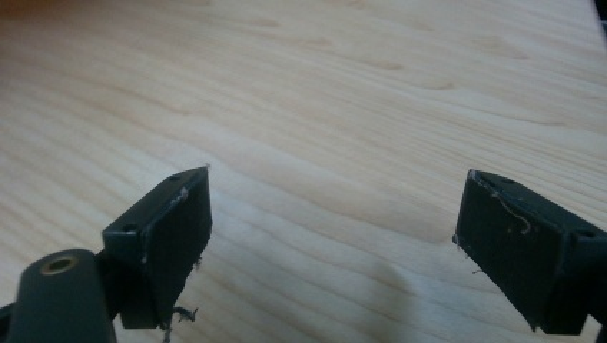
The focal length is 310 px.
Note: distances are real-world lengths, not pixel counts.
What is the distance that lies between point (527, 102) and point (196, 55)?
0.654ft

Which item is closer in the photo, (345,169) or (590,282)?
(590,282)

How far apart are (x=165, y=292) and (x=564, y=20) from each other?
34.8 cm

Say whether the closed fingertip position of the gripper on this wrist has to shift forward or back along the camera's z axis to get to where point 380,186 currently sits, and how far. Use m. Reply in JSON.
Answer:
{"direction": "forward", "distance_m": 0.026}

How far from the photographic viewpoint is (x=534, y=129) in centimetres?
17.4

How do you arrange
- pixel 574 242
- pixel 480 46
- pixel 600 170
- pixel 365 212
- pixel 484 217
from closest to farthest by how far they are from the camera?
1. pixel 574 242
2. pixel 484 217
3. pixel 365 212
4. pixel 600 170
5. pixel 480 46

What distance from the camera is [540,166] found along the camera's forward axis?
158 mm

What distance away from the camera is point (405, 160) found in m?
0.149

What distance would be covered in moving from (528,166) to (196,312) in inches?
6.57

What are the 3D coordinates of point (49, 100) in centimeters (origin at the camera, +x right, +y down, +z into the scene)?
(-11.9, -3.3, 14.5)

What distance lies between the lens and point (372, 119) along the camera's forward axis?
0.163m

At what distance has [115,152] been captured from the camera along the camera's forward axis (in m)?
0.133

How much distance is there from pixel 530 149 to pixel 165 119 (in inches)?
7.38

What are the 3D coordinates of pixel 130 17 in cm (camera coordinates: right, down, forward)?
(-10.6, -9.5, 19.0)

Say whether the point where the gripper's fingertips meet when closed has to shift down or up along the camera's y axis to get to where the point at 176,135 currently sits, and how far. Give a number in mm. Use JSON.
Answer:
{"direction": "up", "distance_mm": 23}

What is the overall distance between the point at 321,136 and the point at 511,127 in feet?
0.362

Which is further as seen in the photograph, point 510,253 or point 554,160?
point 554,160

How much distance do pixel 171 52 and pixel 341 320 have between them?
164 mm

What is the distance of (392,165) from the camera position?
146 mm

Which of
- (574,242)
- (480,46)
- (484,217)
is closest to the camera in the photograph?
(574,242)

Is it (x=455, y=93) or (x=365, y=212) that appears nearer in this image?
(x=365, y=212)

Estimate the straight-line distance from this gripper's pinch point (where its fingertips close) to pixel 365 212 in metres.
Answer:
0.027

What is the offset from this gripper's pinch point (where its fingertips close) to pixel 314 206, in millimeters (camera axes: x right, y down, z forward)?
(-4, 8, 16)

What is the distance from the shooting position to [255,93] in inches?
6.46

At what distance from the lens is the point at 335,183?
0.136m

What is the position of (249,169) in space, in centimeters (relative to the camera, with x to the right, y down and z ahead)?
(-2.3, -0.1, 13.5)

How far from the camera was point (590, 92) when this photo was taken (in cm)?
20.3
